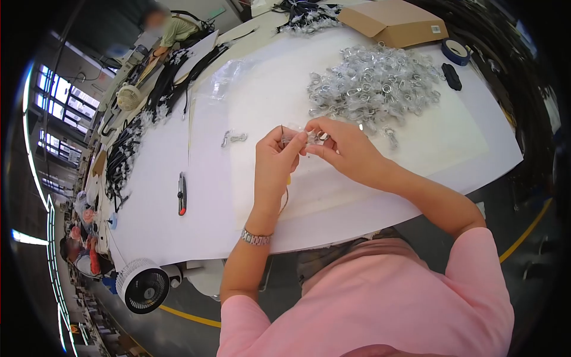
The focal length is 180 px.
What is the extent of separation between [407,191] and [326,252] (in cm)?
31.7

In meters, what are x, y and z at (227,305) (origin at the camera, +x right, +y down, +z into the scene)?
(-0.125, 0.255, 0.288)

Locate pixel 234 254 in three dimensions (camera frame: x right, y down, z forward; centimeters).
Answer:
(-11.6, 15.8, 35.0)

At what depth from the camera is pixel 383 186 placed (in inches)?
10.43

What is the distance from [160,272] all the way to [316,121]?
0.648 metres

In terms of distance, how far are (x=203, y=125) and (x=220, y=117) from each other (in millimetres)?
84

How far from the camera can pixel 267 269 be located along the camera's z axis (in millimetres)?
1099

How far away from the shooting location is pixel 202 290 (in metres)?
0.743

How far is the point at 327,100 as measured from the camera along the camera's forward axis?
1.395ft

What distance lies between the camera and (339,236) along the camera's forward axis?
349mm

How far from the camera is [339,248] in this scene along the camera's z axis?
500mm

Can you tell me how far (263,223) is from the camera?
0.327m

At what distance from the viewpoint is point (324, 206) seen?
366 mm

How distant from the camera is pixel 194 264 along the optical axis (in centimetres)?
78.9

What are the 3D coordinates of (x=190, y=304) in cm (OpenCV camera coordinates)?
(-94.2, 119.3, 123.3)

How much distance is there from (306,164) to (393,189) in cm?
20.8

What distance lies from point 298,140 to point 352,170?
0.355 ft

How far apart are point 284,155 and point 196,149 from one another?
1.372 feet
